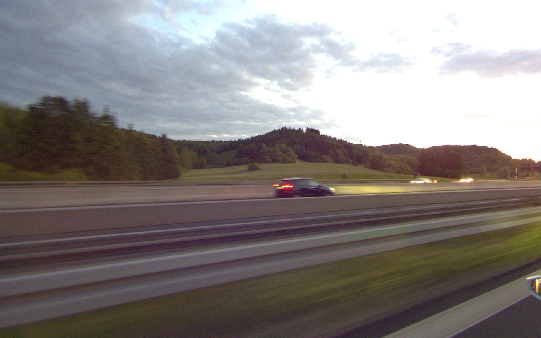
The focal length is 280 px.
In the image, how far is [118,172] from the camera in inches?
2557

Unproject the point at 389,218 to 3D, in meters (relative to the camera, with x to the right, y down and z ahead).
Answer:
(3.34, 1.31, 7.94)

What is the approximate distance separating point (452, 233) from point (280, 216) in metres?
3.31

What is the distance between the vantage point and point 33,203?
1403cm

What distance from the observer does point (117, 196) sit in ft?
52.4

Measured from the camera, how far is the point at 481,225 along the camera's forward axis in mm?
5106

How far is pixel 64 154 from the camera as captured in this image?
61803mm

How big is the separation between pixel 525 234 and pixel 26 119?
84.8m

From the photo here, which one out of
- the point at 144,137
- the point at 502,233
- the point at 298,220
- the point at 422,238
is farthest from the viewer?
the point at 144,137

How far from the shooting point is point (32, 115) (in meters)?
63.7

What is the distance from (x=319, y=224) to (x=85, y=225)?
839 cm

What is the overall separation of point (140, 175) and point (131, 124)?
14058 mm

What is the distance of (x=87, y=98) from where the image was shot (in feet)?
210

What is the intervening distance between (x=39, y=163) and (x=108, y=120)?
53.5 ft

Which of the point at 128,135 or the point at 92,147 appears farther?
the point at 128,135

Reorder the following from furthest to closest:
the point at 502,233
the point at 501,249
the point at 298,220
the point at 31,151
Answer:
the point at 31,151 → the point at 502,233 → the point at 501,249 → the point at 298,220

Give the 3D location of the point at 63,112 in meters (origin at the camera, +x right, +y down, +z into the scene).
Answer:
(-47.73, -12.84, 63.46)

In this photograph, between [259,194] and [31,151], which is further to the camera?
[31,151]

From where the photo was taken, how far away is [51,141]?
2404 inches

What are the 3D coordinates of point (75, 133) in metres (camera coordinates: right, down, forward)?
(-42.40, -7.76, 59.64)

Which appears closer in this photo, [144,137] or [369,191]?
[369,191]

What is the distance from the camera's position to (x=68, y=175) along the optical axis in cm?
5386

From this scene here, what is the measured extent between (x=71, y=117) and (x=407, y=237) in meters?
78.2
